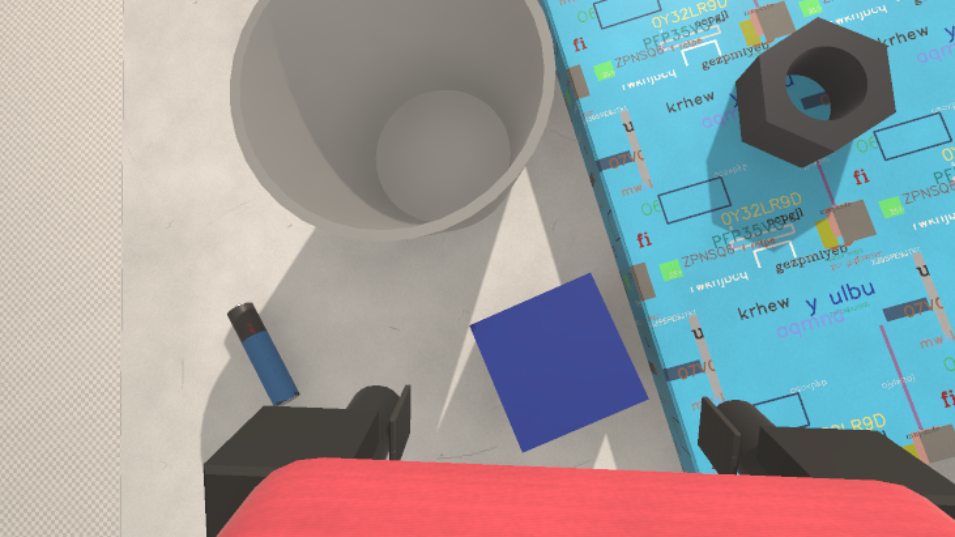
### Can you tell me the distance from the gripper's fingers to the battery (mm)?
133 mm

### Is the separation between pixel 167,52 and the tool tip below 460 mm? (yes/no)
yes

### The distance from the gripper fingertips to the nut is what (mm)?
147 mm

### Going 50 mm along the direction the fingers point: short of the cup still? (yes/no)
yes

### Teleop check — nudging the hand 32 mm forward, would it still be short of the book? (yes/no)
yes

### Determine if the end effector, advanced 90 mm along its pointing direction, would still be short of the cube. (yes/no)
no

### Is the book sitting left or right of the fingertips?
right

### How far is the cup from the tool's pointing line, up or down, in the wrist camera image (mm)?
up by 95 mm

